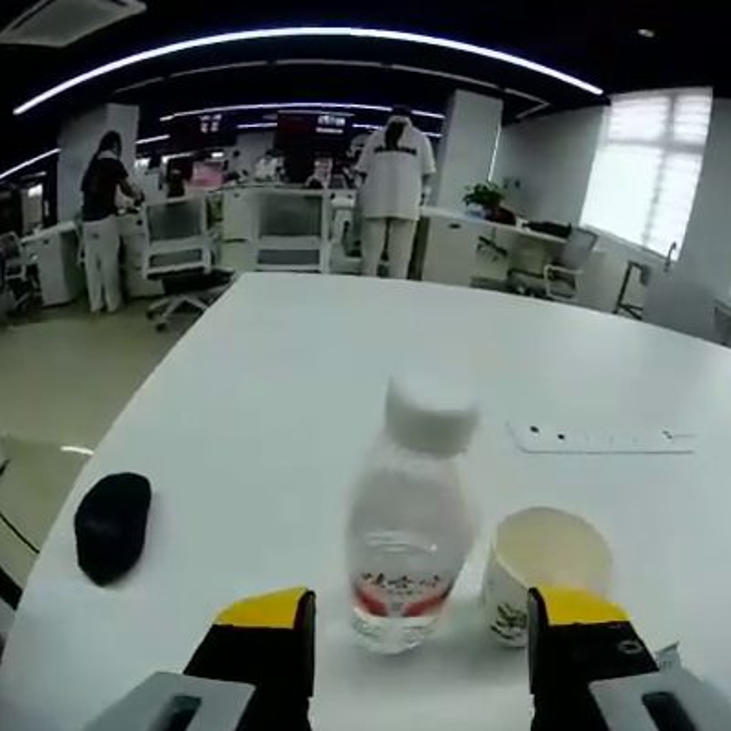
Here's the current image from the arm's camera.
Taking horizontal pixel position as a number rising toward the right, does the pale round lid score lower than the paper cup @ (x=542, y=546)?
yes
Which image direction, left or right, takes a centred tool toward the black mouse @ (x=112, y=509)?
left
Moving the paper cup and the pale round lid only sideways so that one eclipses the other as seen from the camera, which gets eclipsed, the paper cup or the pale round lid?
the paper cup
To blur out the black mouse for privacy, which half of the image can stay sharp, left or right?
right
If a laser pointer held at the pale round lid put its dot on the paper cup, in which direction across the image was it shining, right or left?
right
